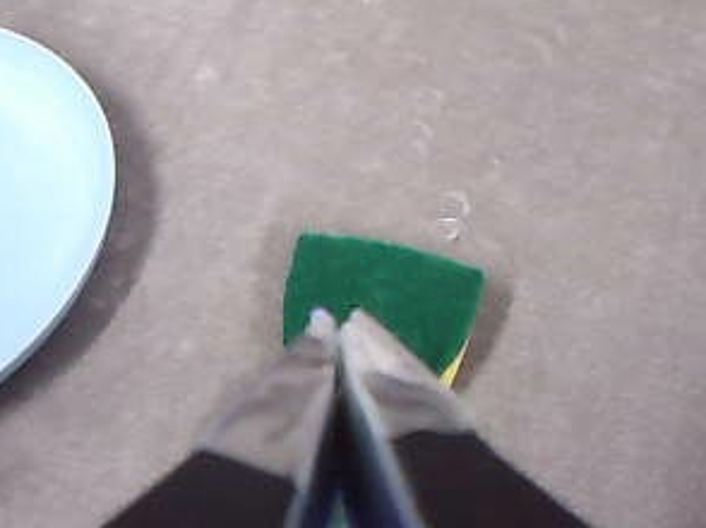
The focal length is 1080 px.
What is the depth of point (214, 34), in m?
0.489
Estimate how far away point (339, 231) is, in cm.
42.1
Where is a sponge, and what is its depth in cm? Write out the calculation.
Pixel: (421, 294)
Endpoints: (286, 279), (471, 323)
Size in pixels = √((471 - 286)² + (323 - 279)²) = 190 px
True size ≈ 6.5 cm
Depth = focal length × true size / size in pixels = 1080 × 6.5 / 190 = 36.9 cm
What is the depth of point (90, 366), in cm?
39.0
